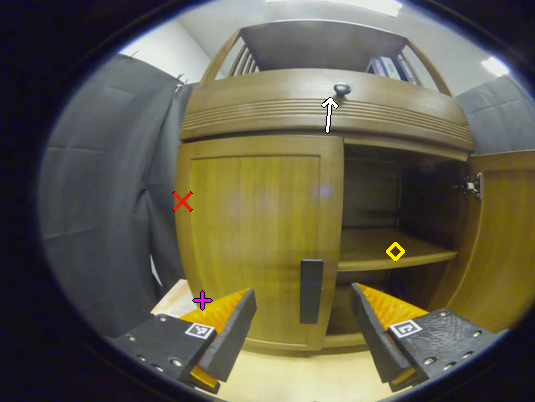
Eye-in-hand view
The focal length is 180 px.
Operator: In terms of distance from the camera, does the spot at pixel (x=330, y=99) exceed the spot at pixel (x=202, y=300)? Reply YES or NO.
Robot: NO
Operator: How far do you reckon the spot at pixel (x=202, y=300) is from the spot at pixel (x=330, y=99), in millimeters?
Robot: 508 millimetres
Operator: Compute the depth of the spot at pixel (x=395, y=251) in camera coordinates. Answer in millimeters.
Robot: 293 millimetres
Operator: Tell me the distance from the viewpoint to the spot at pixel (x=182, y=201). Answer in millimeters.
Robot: 292 millimetres
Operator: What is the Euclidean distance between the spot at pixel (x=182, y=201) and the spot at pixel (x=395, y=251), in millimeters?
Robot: 433 millimetres
